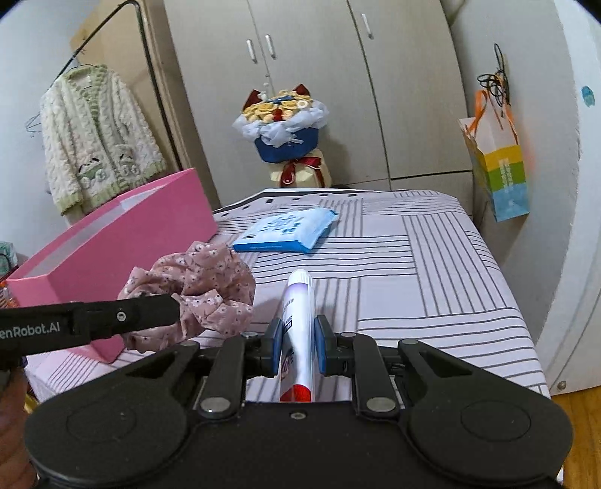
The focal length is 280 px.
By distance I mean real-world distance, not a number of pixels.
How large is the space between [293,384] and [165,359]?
0.05 meters

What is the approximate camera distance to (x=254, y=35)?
780mm

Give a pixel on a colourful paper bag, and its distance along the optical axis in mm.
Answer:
(496, 169), 493 mm

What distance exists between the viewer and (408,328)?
19.2 centimetres

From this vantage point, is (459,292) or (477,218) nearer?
(459,292)

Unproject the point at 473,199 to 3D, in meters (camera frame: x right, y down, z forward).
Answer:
(0.717, -0.249, 0.961)

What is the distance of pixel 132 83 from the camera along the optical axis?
100.8 cm

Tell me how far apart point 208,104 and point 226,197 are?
40.8cm

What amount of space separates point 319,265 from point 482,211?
98.5 centimetres

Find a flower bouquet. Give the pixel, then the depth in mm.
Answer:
(282,132), 713 mm

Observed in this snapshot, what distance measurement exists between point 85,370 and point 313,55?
106.5cm

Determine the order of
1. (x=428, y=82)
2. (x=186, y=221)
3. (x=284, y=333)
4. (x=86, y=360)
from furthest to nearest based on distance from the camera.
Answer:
(x=428, y=82), (x=186, y=221), (x=86, y=360), (x=284, y=333)

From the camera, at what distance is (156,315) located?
123mm

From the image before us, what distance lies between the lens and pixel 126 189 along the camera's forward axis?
3.304 ft

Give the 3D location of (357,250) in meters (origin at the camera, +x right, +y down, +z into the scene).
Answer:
(0.065, -0.011, 0.301)

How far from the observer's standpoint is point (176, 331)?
154 mm

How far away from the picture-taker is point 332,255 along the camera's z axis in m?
0.30

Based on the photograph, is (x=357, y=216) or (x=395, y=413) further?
(x=357, y=216)

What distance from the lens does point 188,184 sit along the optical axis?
374mm
